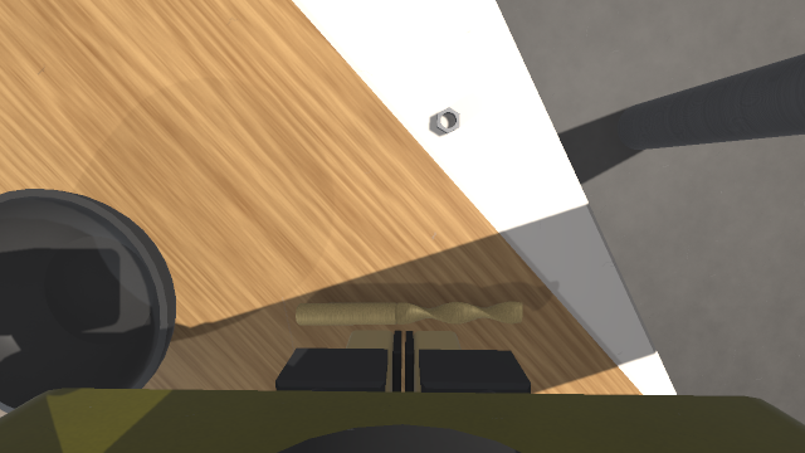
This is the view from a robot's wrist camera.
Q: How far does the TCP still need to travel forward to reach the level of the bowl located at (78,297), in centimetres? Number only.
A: 6.9
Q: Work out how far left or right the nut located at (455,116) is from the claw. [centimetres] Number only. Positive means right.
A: 2.2
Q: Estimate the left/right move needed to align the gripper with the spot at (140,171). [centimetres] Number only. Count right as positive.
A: -12.0
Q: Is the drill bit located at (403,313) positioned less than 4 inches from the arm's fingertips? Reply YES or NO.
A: YES
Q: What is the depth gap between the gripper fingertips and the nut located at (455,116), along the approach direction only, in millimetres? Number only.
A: 64
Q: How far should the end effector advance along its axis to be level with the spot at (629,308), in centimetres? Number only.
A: 6.9
